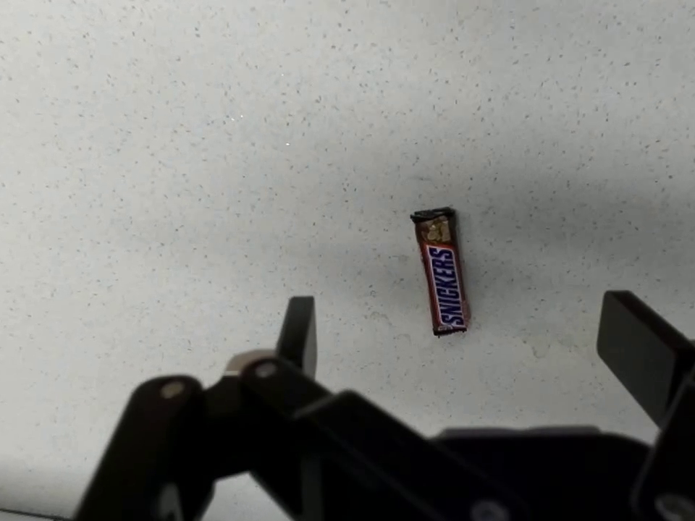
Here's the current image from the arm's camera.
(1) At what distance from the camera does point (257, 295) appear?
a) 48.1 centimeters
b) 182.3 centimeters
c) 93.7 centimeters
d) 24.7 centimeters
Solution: a
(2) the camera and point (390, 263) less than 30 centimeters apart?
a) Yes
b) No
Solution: b
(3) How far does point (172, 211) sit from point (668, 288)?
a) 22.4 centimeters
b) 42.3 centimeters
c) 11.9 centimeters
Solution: b
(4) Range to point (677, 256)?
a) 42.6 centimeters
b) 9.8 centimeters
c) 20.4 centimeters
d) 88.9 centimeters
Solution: a
